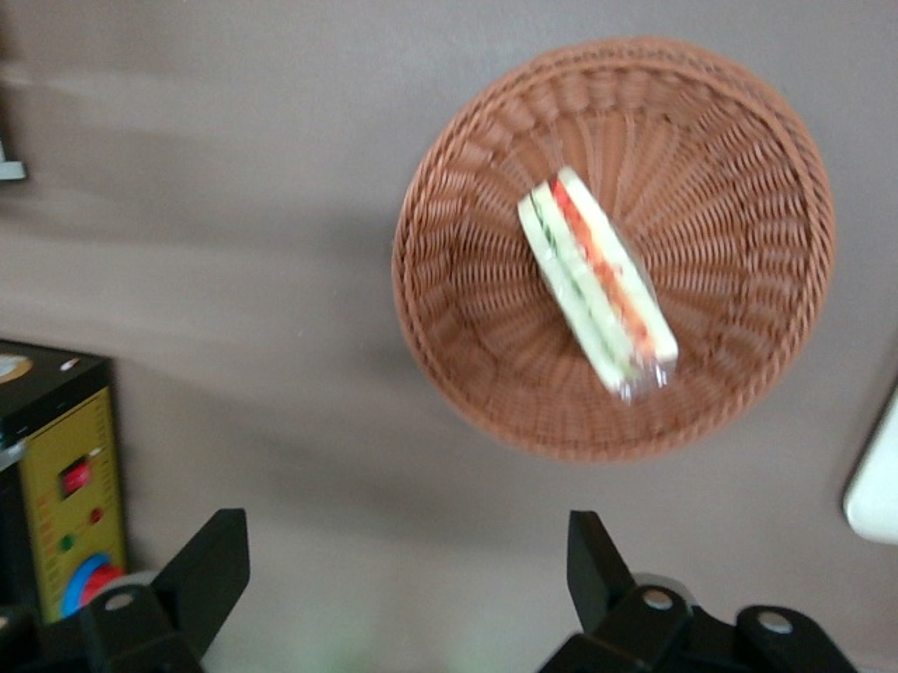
If the camera pans steadily, which direction, right or left, keeps the basket at <699, 161> in view the longest?
right

With the camera turning rightward, would whatever is at the centre of the current view leave the shot earlier or later than the basket at <699, 161>?
earlier

If the image were mistakenly rotated 180 degrees, which side of centre would the sandwich at <597, 283> land on, left or right?
left

